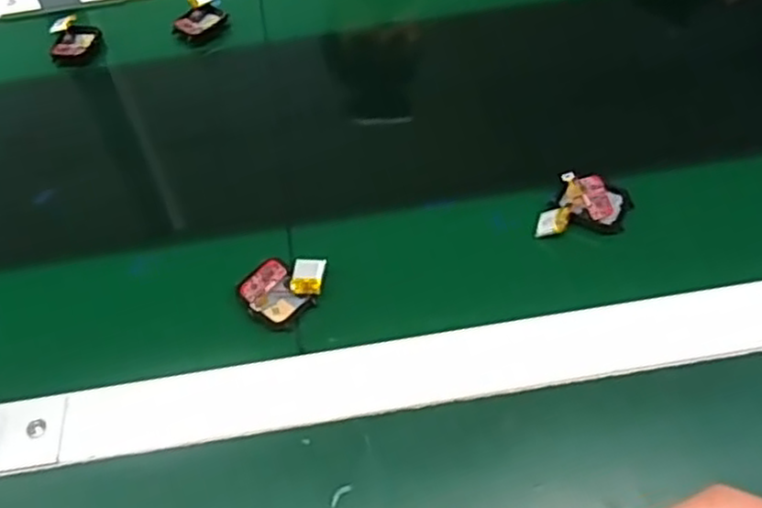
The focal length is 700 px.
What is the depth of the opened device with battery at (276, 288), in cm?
43.7
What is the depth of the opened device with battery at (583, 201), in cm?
46.1
